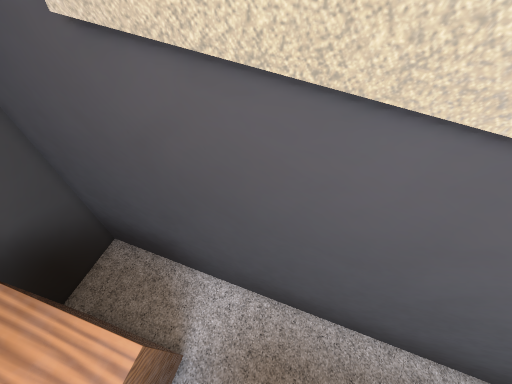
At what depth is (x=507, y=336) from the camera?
0.79 m

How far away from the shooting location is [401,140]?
392mm

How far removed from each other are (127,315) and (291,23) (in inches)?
57.95

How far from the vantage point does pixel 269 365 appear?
3.880ft

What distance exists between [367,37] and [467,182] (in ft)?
1.04

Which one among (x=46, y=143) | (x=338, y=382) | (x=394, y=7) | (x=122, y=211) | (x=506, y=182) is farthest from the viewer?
(x=338, y=382)

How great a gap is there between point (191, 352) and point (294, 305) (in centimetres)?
57.9

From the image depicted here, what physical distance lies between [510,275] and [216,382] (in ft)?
3.94

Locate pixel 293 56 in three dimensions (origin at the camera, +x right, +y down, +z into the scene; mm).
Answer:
(51, -184, 321)

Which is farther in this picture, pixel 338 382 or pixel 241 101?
pixel 338 382

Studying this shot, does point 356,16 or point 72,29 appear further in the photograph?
point 72,29

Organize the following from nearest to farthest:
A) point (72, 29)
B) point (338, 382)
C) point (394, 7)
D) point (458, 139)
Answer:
point (394, 7) → point (458, 139) → point (72, 29) → point (338, 382)

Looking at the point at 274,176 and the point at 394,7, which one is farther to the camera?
the point at 274,176

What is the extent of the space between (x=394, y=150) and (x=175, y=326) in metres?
1.31

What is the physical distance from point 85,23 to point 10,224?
2.807ft

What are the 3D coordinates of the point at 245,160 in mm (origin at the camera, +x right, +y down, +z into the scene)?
(-25, -74, 552)

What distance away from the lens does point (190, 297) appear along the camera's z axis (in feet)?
4.36

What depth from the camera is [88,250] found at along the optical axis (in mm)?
1294

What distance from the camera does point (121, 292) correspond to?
1307mm

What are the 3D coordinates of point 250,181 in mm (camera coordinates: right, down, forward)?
(-14, -27, 606)

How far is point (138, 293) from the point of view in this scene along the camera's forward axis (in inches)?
51.69

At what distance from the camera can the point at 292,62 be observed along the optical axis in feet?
1.07

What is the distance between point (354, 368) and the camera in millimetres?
1212
